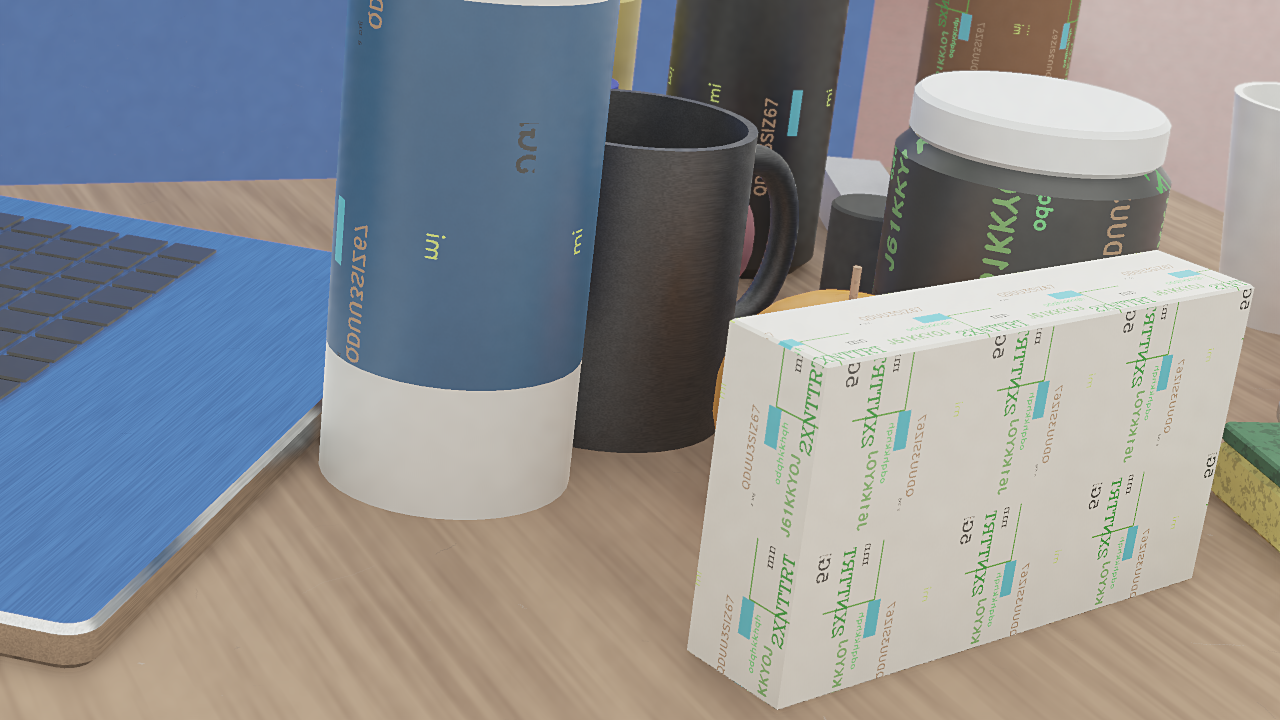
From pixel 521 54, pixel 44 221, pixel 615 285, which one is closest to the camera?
pixel 521 54

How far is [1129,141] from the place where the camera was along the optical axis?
2.161 ft

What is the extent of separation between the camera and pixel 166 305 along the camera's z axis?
2.405ft

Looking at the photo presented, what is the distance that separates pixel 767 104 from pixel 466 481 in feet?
0.911

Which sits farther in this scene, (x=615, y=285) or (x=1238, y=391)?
(x=1238, y=391)

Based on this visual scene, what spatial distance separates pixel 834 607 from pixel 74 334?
28.7 centimetres

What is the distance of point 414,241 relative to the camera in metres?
0.597

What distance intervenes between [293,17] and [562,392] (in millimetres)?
612

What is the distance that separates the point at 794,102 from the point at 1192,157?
130.38 inches

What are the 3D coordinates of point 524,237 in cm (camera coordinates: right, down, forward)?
(-3.2, -3.4, 60.0)

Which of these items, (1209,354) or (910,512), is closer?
(910,512)

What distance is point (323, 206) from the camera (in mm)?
904

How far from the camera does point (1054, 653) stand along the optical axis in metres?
0.585

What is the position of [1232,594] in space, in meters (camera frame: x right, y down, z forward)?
(0.173, 0.069, 0.635)

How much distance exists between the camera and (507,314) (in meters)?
0.606

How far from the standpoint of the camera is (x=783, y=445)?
522mm

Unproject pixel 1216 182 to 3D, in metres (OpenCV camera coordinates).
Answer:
(1.021, -0.314, 3.837)

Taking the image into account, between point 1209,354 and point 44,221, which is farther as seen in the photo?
point 44,221

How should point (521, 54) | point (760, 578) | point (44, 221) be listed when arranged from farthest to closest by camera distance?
1. point (44, 221)
2. point (521, 54)
3. point (760, 578)

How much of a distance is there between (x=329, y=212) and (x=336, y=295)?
0.280 meters

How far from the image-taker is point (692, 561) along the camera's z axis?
0.615m

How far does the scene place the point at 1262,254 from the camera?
2.862 feet

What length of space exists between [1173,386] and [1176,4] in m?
5.301
